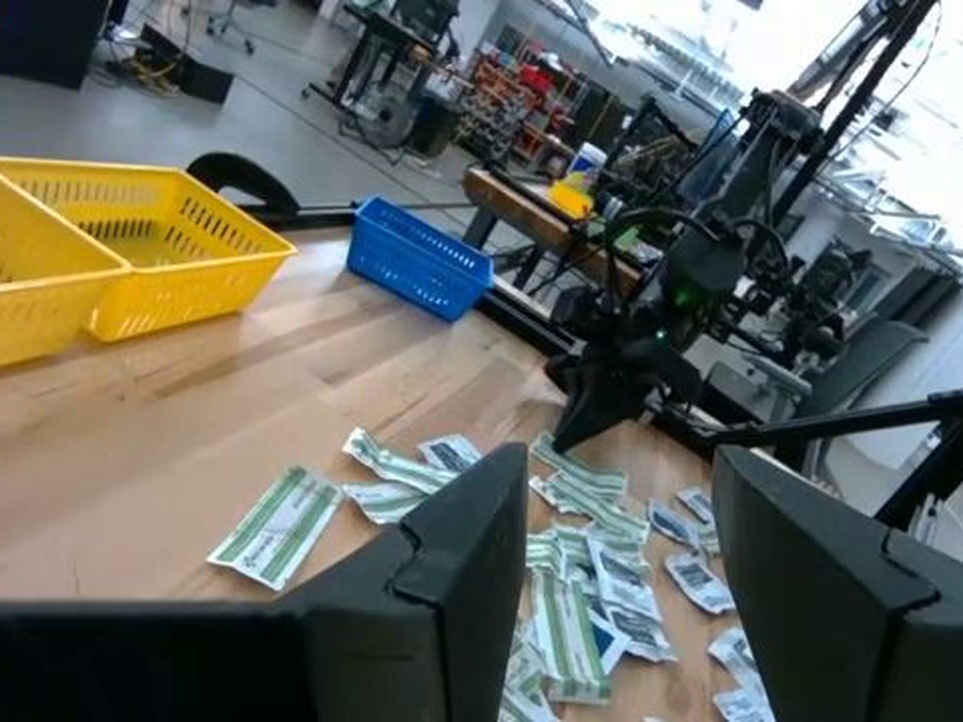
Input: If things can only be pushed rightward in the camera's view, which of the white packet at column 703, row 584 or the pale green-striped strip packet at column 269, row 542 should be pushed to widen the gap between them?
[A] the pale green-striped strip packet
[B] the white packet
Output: [B] the white packet
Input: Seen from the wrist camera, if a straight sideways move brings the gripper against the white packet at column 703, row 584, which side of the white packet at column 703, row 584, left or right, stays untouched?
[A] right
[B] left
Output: [A] right
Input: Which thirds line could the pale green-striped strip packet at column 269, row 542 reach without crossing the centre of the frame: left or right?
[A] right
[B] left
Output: [B] left
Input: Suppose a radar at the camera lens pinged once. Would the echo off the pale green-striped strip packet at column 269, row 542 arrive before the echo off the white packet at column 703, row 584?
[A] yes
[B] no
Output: [A] yes
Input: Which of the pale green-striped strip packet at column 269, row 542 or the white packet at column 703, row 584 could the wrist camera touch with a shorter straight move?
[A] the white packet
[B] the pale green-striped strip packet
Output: [B] the pale green-striped strip packet
